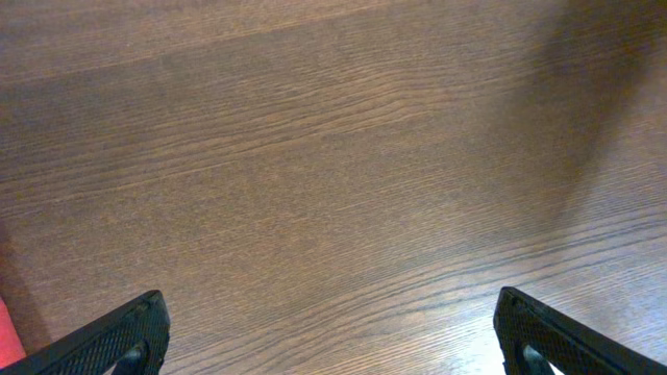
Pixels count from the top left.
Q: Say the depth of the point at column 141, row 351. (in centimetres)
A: Roughly 8.3 centimetres from the viewpoint.
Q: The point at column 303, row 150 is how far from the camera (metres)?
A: Somewhere near 0.286 metres.
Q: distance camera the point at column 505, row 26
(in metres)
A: Maybe 0.318 metres.
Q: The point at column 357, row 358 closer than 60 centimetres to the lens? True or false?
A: True.
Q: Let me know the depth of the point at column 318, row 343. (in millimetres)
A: Roughly 267 millimetres.
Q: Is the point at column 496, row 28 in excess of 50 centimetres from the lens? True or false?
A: False.
